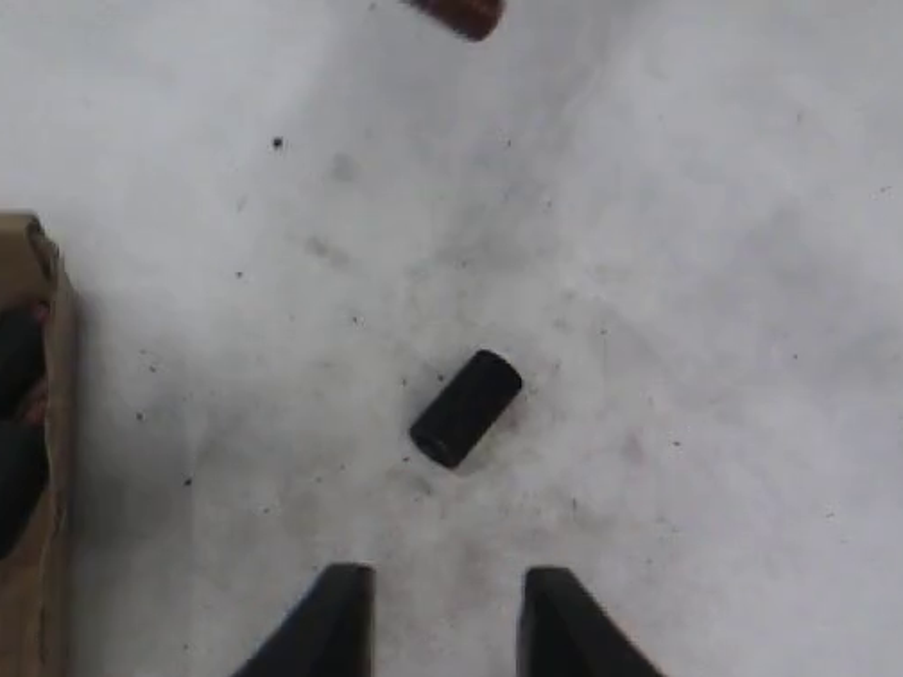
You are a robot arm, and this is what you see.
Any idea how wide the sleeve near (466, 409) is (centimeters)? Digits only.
1.6

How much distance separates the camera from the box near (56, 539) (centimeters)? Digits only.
20.9

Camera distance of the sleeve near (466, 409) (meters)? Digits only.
0.229

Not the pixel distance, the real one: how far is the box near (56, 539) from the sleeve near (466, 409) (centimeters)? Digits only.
10.3

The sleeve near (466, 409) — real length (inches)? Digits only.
1.3

